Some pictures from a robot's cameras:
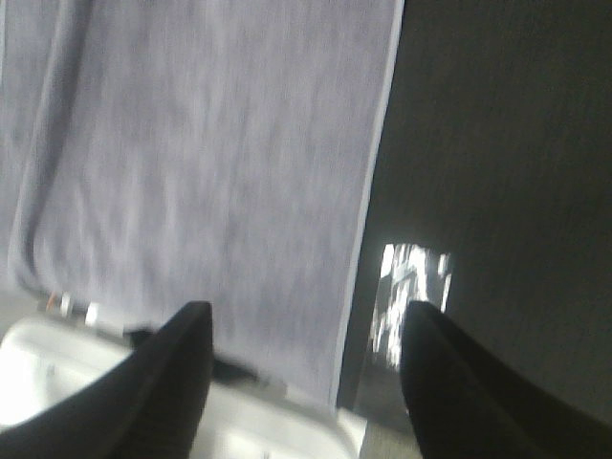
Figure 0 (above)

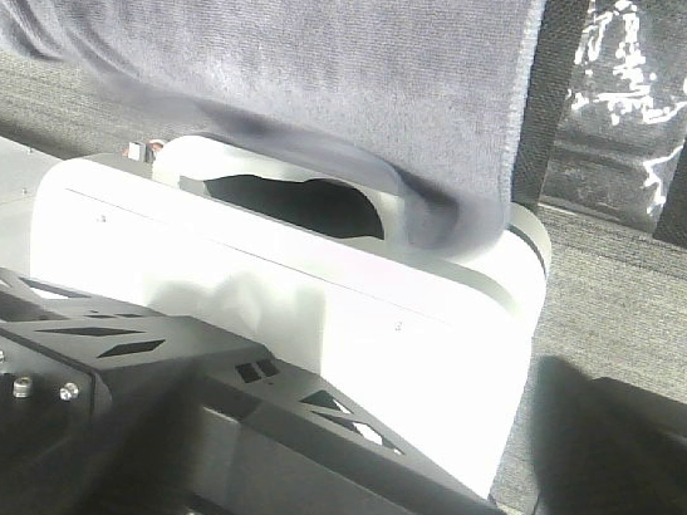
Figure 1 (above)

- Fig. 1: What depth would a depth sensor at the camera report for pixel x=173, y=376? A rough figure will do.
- Measured from the camera, pixel x=173, y=376 is 109 mm away.
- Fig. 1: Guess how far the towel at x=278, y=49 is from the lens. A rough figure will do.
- The estimated depth of the towel at x=278, y=49 from the camera is 276 mm.
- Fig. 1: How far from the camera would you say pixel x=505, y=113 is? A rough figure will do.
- The range from the camera to pixel x=505, y=113 is 247 mm.
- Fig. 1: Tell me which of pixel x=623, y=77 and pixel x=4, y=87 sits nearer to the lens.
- Between pixel x=623, y=77 and pixel x=4, y=87, the one closer to the camera is pixel x=623, y=77.
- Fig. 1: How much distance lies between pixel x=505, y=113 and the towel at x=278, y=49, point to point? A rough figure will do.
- The towel at x=278, y=49 lies at a distance from pixel x=505, y=113 of about 103 mm.
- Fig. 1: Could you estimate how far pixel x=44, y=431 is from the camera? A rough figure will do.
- Judging by eye, pixel x=44, y=431 is 335 mm from the camera.
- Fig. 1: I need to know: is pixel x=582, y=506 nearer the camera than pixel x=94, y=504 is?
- no
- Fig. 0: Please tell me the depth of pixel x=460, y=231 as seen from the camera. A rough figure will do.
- The picture puts pixel x=460, y=231 at a depth of 309 mm.
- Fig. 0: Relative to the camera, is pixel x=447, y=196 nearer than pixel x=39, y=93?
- yes
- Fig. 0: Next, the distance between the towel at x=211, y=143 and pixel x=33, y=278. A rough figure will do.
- A string stretched from the towel at x=211, y=143 to pixel x=33, y=278 would measure 185 mm.
